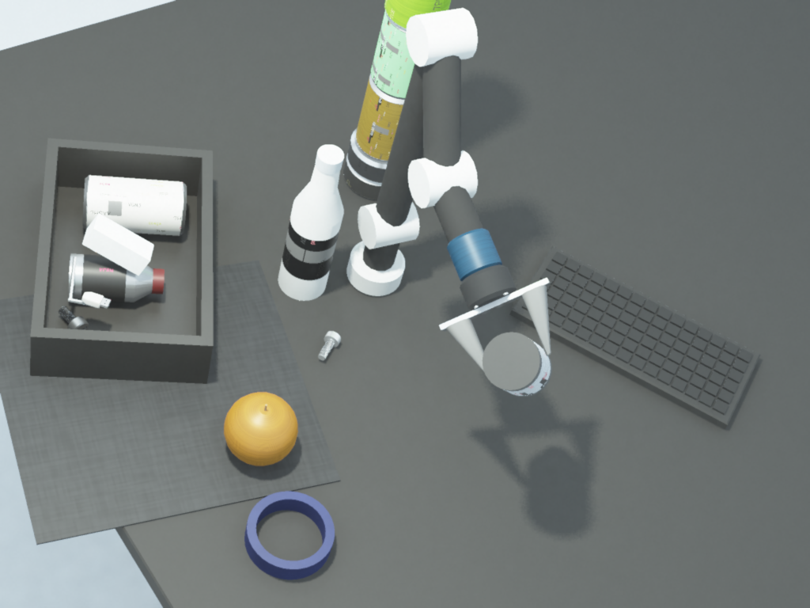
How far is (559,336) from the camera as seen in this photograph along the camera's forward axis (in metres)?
1.919

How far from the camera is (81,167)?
189.3 cm

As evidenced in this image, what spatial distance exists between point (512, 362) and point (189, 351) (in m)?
0.393

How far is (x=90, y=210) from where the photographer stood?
1.838 m

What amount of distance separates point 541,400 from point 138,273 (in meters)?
0.507

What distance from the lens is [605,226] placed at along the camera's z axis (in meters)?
2.065

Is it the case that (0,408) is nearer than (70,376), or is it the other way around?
(70,376)

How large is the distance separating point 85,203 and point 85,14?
1.438 meters

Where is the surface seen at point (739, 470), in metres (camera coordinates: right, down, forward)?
(0.406, 0.202, 1.857)

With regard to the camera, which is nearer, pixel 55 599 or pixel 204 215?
pixel 204 215

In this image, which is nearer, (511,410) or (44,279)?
(44,279)

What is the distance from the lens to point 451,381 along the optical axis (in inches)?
73.04

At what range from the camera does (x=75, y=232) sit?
73.92 inches

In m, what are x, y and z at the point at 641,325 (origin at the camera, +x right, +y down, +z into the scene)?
(0.301, 0.028, 1.946)

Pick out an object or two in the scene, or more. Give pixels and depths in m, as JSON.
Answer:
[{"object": "hex key", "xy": [72, 283], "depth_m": 1.760}, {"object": "bolt", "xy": [330, 343], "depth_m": 1.839}]

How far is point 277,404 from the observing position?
66.72 inches

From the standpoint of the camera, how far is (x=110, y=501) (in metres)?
1.664

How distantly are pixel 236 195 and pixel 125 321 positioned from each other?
254 millimetres
